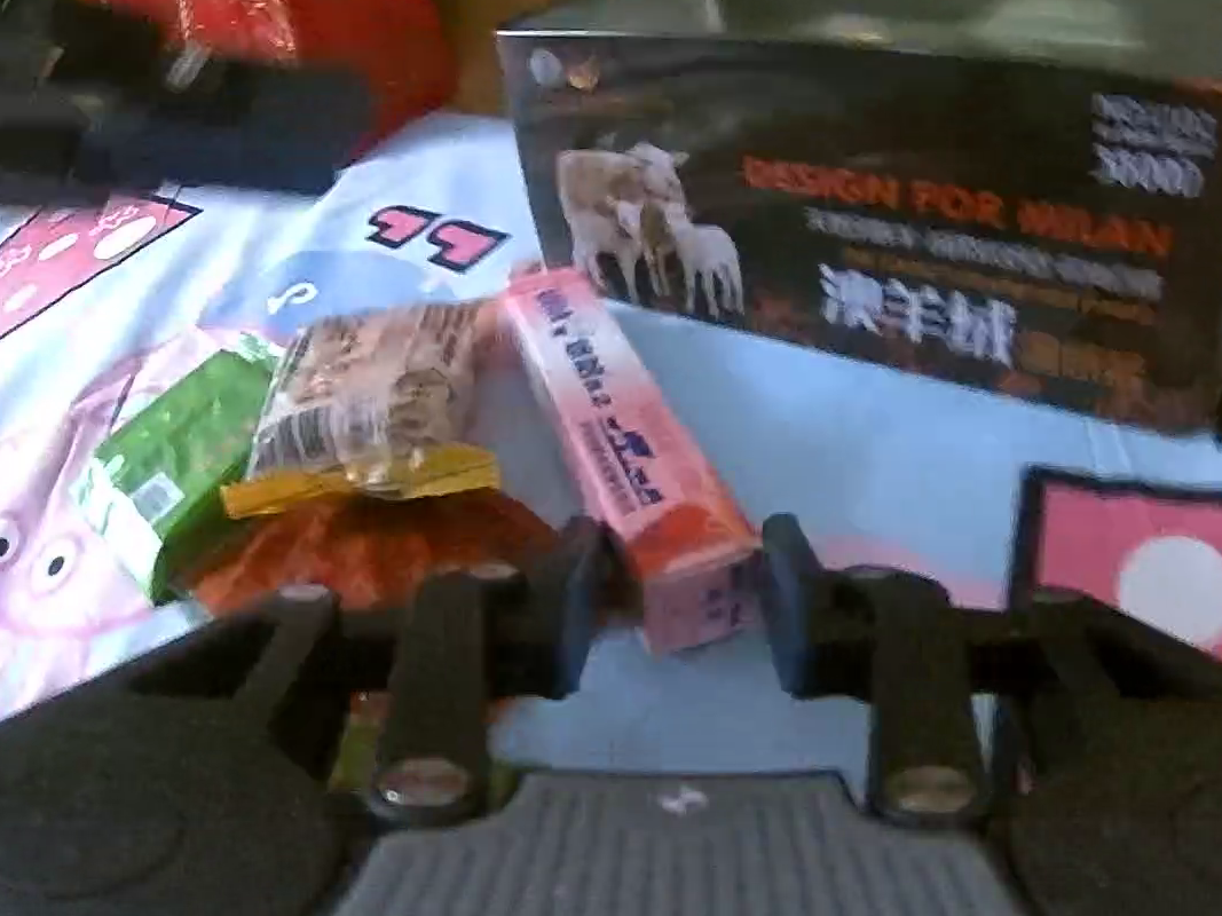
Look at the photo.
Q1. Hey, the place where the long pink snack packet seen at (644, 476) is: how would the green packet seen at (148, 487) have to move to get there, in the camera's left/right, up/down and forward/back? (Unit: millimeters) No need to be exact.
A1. 128 mm right, 14 mm up, 41 mm back.

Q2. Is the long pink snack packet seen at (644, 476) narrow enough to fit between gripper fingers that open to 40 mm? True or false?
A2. True.

